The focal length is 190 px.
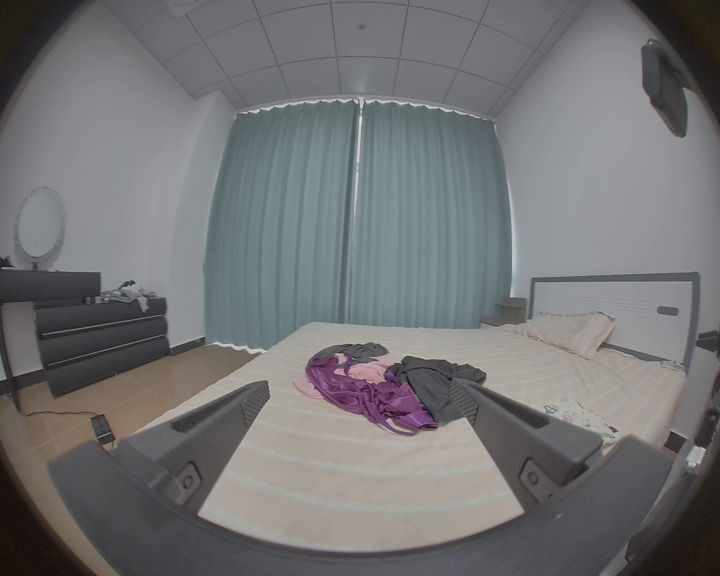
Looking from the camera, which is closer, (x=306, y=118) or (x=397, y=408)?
(x=397, y=408)

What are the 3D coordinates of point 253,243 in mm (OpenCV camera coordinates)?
(-1043, -439, 1749)

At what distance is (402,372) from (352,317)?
1220 millimetres

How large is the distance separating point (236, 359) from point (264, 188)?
1704mm

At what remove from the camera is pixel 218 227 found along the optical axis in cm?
174.4

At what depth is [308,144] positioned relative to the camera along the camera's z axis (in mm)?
1724

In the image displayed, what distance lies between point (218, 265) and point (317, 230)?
3.678 feet

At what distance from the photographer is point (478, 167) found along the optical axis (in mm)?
1713

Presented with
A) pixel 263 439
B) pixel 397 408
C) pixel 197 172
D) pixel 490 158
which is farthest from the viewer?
pixel 490 158

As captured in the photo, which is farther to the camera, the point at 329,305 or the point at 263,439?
the point at 329,305

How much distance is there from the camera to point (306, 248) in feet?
5.726

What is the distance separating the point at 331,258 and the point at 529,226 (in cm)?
196.7

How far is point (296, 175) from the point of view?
173.4 centimetres

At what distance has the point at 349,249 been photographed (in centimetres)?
173.6

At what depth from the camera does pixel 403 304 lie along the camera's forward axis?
176.7 cm

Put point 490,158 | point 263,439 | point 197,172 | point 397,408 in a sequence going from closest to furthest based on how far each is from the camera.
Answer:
point 263,439, point 397,408, point 197,172, point 490,158

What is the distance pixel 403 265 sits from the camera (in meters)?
1.761

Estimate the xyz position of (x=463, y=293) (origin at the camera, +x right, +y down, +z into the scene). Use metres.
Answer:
(1.020, 0.045, 1.762)

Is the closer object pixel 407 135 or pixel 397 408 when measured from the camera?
pixel 397 408

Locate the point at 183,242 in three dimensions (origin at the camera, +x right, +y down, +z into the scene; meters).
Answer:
(-1.665, -0.439, 1.421)

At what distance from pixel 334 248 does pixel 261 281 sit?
2.546ft

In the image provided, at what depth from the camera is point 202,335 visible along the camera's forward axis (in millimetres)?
1718

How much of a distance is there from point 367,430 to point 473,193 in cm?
221.1
